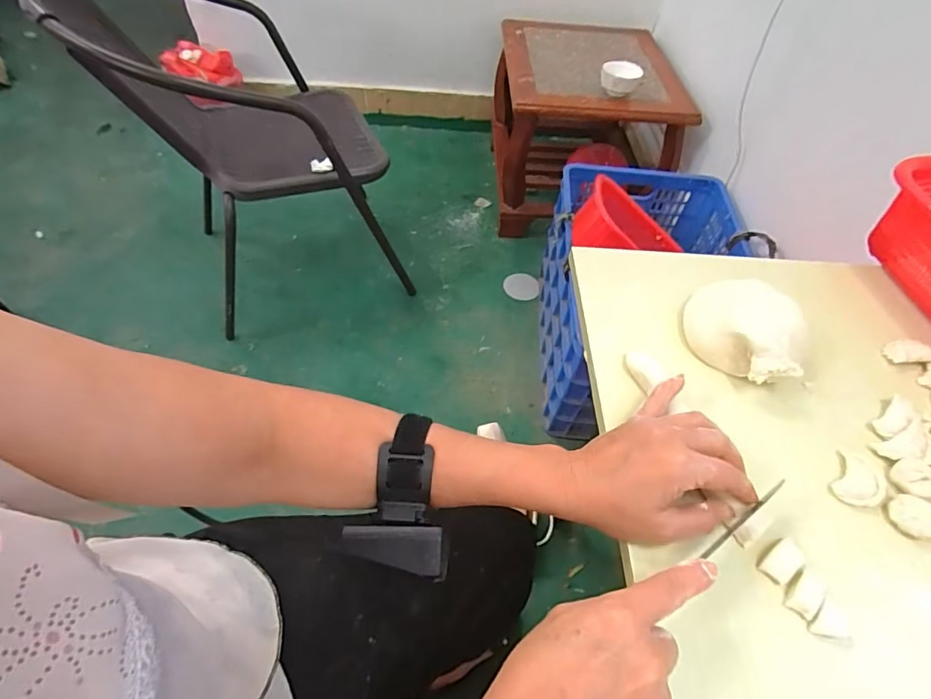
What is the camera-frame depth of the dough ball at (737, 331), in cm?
40.2
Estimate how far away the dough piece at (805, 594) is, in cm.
29.5
